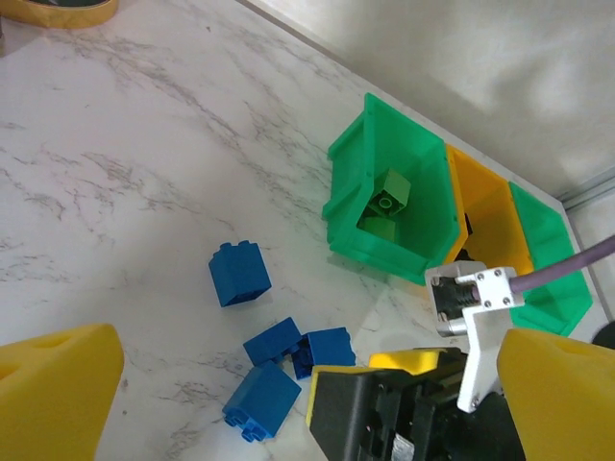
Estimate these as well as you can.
Robot, is the green container @ (382,141) under 30in from your finger tips? (Y/N)
Y
